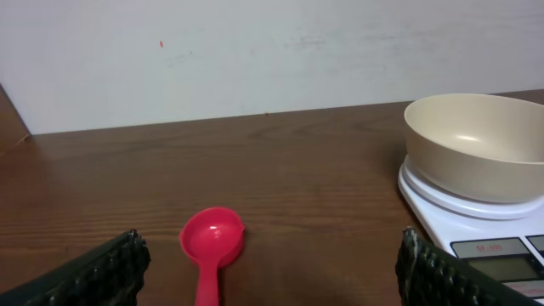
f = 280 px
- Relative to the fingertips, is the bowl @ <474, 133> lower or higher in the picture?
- higher
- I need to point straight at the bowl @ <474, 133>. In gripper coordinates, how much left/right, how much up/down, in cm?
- right by 26.4 centimetres, then down by 6.3 centimetres
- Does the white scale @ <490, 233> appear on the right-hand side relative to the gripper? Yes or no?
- yes
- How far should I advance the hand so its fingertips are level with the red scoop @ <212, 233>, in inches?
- 6.6 inches
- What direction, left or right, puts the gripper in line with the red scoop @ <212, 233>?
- left
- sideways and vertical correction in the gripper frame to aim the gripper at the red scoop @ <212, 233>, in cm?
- left by 6.9 centimetres, then down by 14.5 centimetres
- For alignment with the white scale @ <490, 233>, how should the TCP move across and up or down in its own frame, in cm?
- right by 20.9 centimetres, then down by 11.4 centimetres
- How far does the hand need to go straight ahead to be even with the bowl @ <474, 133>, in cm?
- 26.6 centimetres
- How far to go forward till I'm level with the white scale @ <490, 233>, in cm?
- 13.3 centimetres
